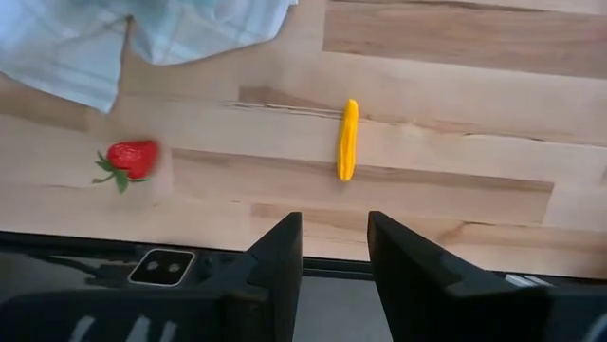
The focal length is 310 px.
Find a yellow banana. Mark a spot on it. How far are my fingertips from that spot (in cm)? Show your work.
Where the fingertips would meet: pixel (340, 224), depth ≈ 10.9 cm
Yellow banana: pixel (346, 148), depth ≈ 25.1 cm
Forward = object depth - fingertip depth = 25.1 - 10.9 = 14.2 cm
Right of the fingertips ≈ 1.9 cm
Down from the fingertips ≈ -3.7 cm
Total distance = sqrt(forward^2 + right^2 + down^2) = sqrt(14.2^2 + 1.9^2 + (-3.7)^2) = 14.8 cm
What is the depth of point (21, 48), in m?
0.23
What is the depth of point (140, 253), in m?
0.29
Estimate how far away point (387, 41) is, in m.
0.24
